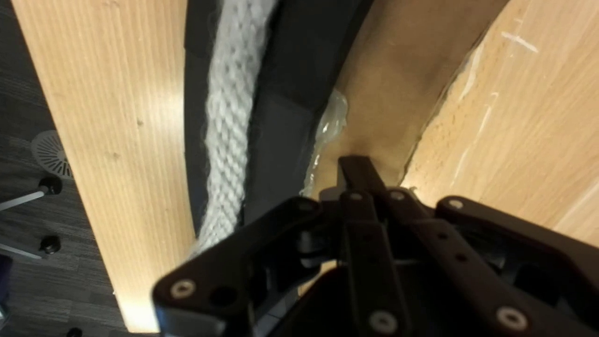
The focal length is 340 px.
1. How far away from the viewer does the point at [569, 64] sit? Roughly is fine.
About 20 centimetres
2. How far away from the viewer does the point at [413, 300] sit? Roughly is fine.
About 8 centimetres
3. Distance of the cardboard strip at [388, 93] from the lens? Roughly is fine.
About 14 centimetres
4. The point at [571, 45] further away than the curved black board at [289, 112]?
Yes
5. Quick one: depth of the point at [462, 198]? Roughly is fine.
About 12 centimetres
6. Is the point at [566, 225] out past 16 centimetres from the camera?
Yes
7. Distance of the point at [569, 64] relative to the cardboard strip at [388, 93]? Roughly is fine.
About 14 centimetres
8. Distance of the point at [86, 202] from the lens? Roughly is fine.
About 25 centimetres
